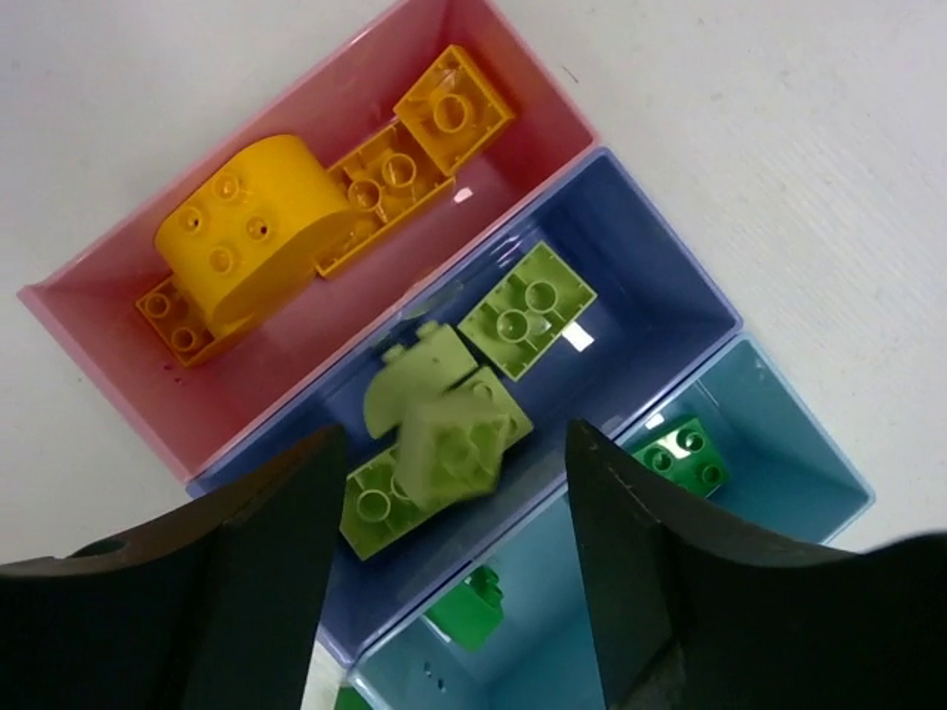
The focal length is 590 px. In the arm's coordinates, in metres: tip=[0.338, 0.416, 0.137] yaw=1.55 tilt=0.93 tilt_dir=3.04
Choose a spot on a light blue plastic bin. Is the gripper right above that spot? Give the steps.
Light blue plastic bin: at (793, 484)
Where the gripper would land: (444, 421)
Offset right in the picture ~ 0.132 m
Offset up in the picture ~ -0.026 m
Picture right, in the arm's axes = (cos(yaw), sin(yaw)) = (cos(1.55), sin(1.55)) = (0.021, 1.000)
Picture up, in the arm's axes = (-sin(yaw), cos(yaw)) = (-1.000, 0.021)
Move = offset right * picture right + offset up * picture up = 0.132 * (0.021, 1.000) + (-0.026) * (-1.000, 0.021) = (0.029, 0.131) m
New position = tip + move = (0.338, 0.416) + (0.029, 0.131) = (0.367, 0.547) m
Distance to move = sqrt(0.029**2 + 0.131**2) = 0.134 m
Lined up (within 0.02 m)? 0.134 >= 0.02, so no
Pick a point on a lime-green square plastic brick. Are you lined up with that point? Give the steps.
Lime-green square plastic brick: at (540, 296)
Where the gripper would land: (444, 421)
Offset right in the picture ~ 0.039 m
Offset up in the picture ~ 0.047 m
Picture right, in the arm's axes = (cos(yaw), sin(yaw)) = (cos(1.55), sin(1.55)) = (0.021, 1.000)
Picture up, in the arm's axes = (-sin(yaw), cos(yaw)) = (-1.000, 0.021)
Move = offset right * picture right + offset up * picture up = 0.039 * (0.021, 1.000) + 0.047 * (-1.000, 0.021) = (-0.046, 0.040) m
New position = tip + move = (0.338, 0.416) + (-0.046, 0.040) = (0.292, 0.456) m
Distance to move = sqrt((-0.046)**2 + 0.040**2) = 0.061 m
Lined up (within 0.02 m)? 0.061 >= 0.02, so no
